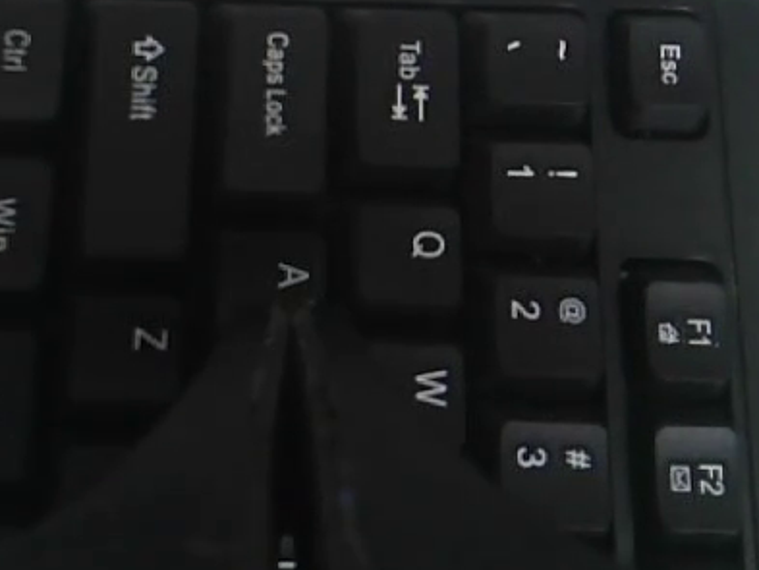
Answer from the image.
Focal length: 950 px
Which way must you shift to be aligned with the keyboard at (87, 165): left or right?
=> left
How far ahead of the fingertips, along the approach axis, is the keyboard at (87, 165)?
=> 2.5 cm
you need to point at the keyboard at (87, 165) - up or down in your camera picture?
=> up
